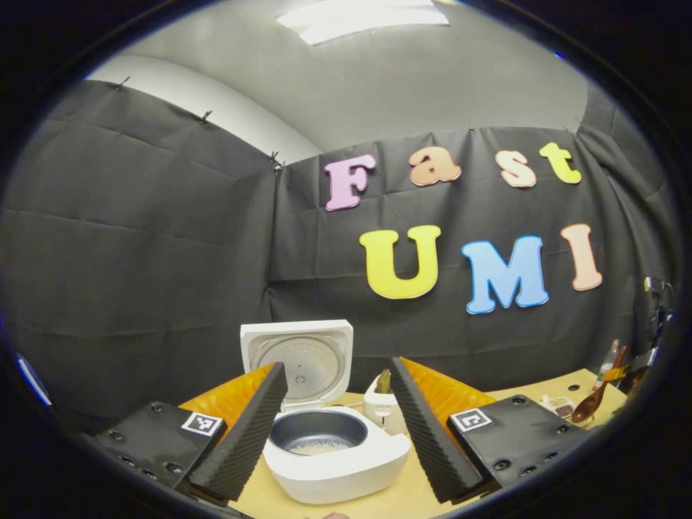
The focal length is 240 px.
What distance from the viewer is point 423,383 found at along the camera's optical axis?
108 millimetres

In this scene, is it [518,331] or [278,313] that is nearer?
[518,331]

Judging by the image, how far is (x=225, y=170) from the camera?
102.5 centimetres

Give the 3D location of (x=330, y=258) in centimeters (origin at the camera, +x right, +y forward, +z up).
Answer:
(-7.4, 110.2, 0.6)

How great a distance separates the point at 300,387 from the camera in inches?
18.90

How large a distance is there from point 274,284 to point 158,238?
683mm

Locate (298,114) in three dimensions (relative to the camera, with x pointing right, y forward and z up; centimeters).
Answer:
(-57.4, 232.5, 207.5)

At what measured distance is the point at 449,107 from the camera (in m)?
1.859

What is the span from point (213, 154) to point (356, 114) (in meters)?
2.112

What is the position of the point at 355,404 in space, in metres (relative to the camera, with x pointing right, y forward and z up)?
(0.042, 0.702, -0.611)

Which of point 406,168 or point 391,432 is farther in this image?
point 406,168

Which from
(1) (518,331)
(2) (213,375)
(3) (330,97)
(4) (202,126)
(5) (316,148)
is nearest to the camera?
(1) (518,331)

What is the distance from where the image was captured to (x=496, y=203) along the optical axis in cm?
80.1

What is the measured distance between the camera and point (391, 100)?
197.4 cm

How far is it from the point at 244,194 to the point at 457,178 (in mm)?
1102

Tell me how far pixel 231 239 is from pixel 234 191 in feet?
1.019

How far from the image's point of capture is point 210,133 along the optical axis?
91.1 cm

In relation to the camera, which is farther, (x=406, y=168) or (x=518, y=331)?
(x=406, y=168)

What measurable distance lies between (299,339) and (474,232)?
0.794m

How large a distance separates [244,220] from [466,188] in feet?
3.665

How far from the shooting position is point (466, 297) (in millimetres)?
799

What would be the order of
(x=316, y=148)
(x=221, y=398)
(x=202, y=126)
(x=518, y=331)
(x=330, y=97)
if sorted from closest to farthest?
(x=221, y=398) < (x=518, y=331) < (x=202, y=126) < (x=330, y=97) < (x=316, y=148)

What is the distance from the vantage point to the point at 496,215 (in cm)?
79.4
